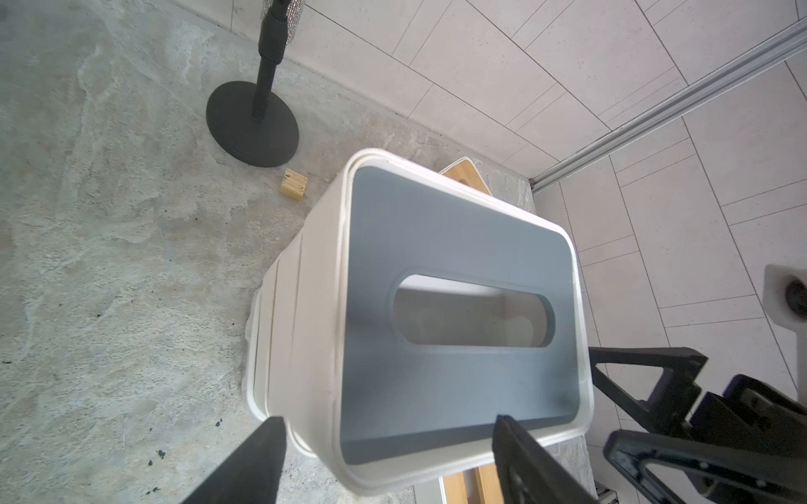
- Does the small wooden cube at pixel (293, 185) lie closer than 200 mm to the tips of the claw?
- No
